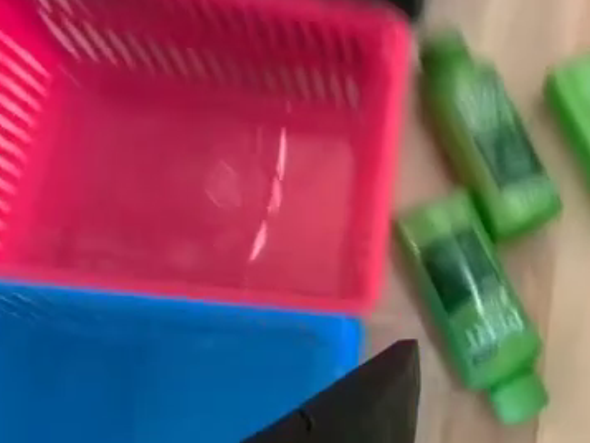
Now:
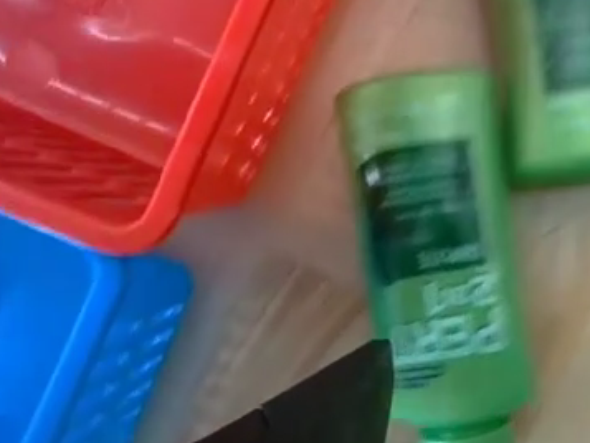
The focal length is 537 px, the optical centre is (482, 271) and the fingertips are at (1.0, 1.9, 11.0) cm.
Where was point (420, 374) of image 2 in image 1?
[486, 352]
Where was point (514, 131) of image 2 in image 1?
[487, 215]
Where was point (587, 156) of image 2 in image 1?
[526, 216]
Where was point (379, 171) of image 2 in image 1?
[426, 254]
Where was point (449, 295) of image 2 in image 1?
[486, 306]
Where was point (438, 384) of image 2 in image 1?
[494, 356]
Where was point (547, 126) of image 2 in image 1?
[504, 207]
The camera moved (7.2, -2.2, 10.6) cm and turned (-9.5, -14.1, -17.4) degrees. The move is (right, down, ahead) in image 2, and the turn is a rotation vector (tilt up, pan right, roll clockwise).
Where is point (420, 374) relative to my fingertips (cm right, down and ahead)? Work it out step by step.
Match in image 1: (486, 352)
Lens distortion: small
Without the rotation = (486, 352) rotated by (9.5, 14.1, 17.4) degrees = (607, 282)
Shift in x = 607 - 420 = 187 px
Pixels from centre = 607 - 482 = 125 px
Depth = (focal length * move right - pixels from centre * move ahead) / shift = (537 * 7.2 - 125 * 10.6) / 187 = (3866.4 - 1325) / 187 = 2541.4 / 187 = 13.6 cm
Right of the camera = (x - centre x) * depth / focal length = (420 - 482) * 13.6 / 537 = -1.6 cm
Down from the camera = (y - centre y) * depth / focal length = (374 - 271) * 13.6 / 537 = 2.6 cm
Offset = (right, down, depth) - fingertips = (-1.6, 2.6, 13.6) - (1.0, 1.9, 11.0) = (-2.6, 0.7, 2.6) cm
If I closed now, would that point be between the fingertips? no
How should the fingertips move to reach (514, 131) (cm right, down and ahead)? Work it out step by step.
Match in image 1: (487, 215)
Lens distortion: small
Without the rotation = (487, 215) rotated by (9.5, 14.1, 17.4) degrees = (655, 145)
Shift in x = 655 - 514 = 141 px
Pixels from centre = 655 - 482 = 173 px
Depth = (focal length * move right - pixels from centre * move ahead) / shift = (537 * 7.2 - 173 * 10.6) / 141 = (3866.4 - 1833.8) / 141 = 2032.6 / 141 = 14.4 cm
Right of the camera = (x - centre x) * depth / focal length = (514 - 482) * 14.4 / 537 = 0.9 cm
Down from the camera = (y - centre y) * depth / focal length = (131 - 271) * 14.4 / 537 = -3.8 cm
Offset = (right, down, depth) - fingertips = (0.9, -3.8, 14.4) - (1.0, 1.9, 11.0) = (-0.1, -5.7, 3.4) cm
If I closed now, would that point be between the fingertips? no
